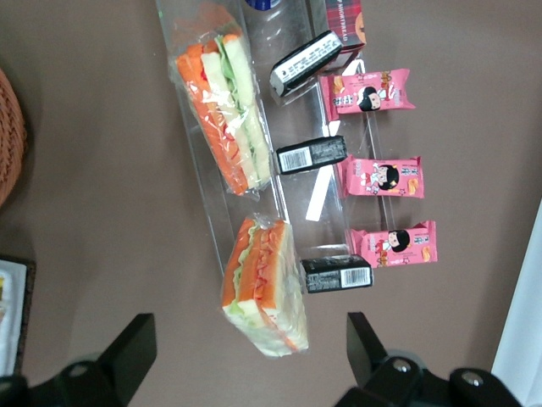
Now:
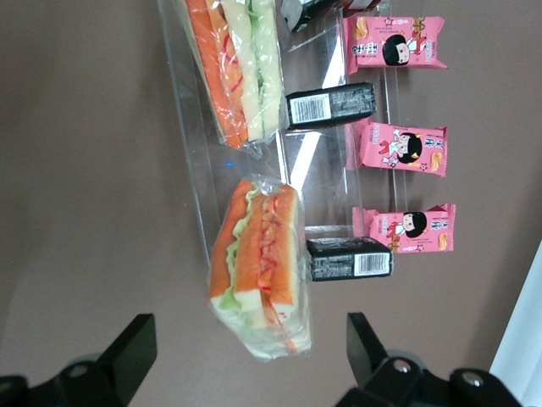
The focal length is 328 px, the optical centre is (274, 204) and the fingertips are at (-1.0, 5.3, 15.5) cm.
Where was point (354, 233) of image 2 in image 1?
[348, 251]
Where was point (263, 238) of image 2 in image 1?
[260, 263]
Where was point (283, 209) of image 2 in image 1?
[274, 240]
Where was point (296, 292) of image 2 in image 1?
[280, 301]
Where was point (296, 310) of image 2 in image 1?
[282, 313]
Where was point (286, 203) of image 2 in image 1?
[277, 235]
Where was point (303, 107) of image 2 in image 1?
[290, 158]
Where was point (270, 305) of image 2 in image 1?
[262, 310]
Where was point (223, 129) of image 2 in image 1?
[229, 183]
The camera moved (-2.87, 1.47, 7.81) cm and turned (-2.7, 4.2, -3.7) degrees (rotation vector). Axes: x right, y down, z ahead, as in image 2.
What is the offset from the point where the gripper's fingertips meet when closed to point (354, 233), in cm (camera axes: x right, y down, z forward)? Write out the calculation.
In image 1: (348, 251)
Lens distortion: small
Corrected for the turn = (348, 251) rotated by (2.7, -4.2, 3.7) degrees = (320, 239)
Shift in x = 320 - 354 = -34 px
Pixels from centre = 320 - 274 = 46 px
Depth = (focal length * move right - pixels from centre * move ahead) / shift = (328 * (-2.87) - 46 * 7.81) / (-34) = (-941.36 - 359.26) / (-34) = -1300.62 / (-34) = 38.3 cm
Right of the camera = (x - centre x) * depth / focal length = (354 - 274) * 38.3 / 328 = 9.3 cm
Down from the camera = (y - centre y) * depth / focal length = (233 - 204) * 38.3 / 328 = 3.4 cm
Offset = (right, down, depth) - fingertips = (9.3, 3.4, 38.3) - (-1.0, 5.3, 15.5) = (10.3, -1.9, 22.8) cm
Would the fingertips close on that exact spot? no
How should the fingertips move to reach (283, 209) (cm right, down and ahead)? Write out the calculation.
In image 1: (274, 240)
Lens distortion: small
Corrected for the turn = (274, 240) rotated by (2.7, -4.2, 3.7) degrees = (248, 224)
Shift in x = 248 - 283 = -35 px
Pixels from centre = 248 - 274 = -26 px
Depth = (focal length * move right - pixels from centre * move ahead) / shift = (328 * (-2.87) - (-26) * 7.81) / (-35) = (-941.36 - (-203.06)) / (-35) = -738.3 / (-35) = 21.1 cm
Right of the camera = (x - centre x) * depth / focal length = (283 - 274) * 21.1 / 328 = 0.6 cm
Down from the camera = (y - centre y) * depth / focal length = (209 - 204) * 21.1 / 328 = 0.3 cm
Offset = (right, down, depth) - fingertips = (0.6, 0.3, 21.1) - (-1.0, 5.3, 15.5) = (1.6, -5.0, 5.6) cm
Would the fingertips close on that exact spot? no
